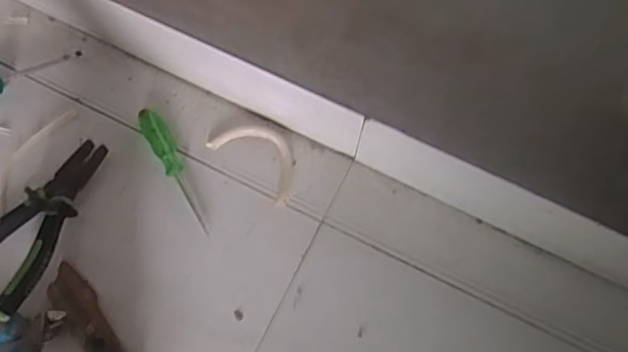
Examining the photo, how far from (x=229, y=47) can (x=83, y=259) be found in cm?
24.3

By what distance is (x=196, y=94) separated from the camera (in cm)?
58.9

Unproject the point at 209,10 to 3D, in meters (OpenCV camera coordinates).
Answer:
(-0.082, -0.130, 0.431)

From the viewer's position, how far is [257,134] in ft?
1.850

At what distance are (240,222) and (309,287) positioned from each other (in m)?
0.091

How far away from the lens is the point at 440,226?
1.766 feet

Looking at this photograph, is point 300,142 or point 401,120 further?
point 300,142

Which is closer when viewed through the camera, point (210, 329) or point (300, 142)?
point (210, 329)

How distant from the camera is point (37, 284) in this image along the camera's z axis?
0.496m

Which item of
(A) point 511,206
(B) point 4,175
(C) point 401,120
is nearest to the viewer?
(C) point 401,120

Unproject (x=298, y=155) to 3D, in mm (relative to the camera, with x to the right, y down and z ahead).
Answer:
(-16, -21, 566)

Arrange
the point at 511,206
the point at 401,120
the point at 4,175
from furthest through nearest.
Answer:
1. the point at 4,175
2. the point at 511,206
3. the point at 401,120

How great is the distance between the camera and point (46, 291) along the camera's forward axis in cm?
49.9

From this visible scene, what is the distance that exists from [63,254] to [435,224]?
35.7 cm

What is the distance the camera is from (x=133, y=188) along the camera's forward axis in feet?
1.778

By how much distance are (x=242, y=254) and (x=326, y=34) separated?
0.233 meters

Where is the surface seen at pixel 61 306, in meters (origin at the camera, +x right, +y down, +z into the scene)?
(-0.224, 0.116, 0.490)

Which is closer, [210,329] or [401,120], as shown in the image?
[401,120]

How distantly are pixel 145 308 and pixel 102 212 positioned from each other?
0.337ft

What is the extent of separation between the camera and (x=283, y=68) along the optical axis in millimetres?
465

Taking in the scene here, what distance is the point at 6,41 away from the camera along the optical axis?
0.602 m

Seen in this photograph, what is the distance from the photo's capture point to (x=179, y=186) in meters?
0.544

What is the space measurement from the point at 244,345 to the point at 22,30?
421mm
